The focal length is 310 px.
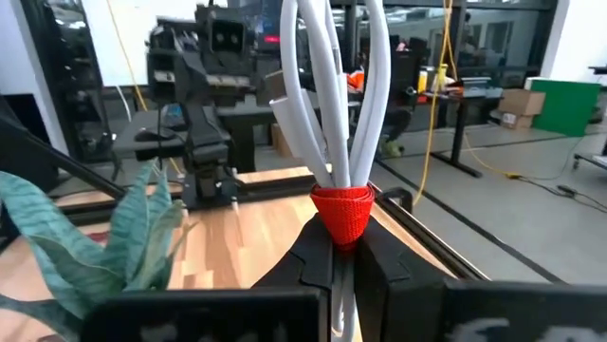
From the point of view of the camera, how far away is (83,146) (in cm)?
313.1

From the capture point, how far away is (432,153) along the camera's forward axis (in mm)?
3513

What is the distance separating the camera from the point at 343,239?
3.37 inches

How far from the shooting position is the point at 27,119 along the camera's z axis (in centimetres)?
267.0

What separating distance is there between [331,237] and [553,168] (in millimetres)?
3850

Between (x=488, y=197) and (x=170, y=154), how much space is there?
8.215 feet

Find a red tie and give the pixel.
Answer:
(343, 215)

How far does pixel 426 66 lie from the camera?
2623 millimetres

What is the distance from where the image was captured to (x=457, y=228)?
6.951 ft

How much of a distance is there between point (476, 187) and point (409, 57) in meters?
1.30

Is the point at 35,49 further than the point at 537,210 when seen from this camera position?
Yes

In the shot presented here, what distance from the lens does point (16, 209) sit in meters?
0.24

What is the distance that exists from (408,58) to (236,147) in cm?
179.2

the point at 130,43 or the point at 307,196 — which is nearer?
the point at 307,196

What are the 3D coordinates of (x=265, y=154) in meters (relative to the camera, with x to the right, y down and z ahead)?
(-0.489, -0.179, 3.372)

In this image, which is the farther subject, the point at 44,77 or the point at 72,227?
the point at 44,77

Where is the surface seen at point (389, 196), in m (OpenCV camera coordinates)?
(0.175, 0.056, 0.680)

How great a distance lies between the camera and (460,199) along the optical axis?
2.50m
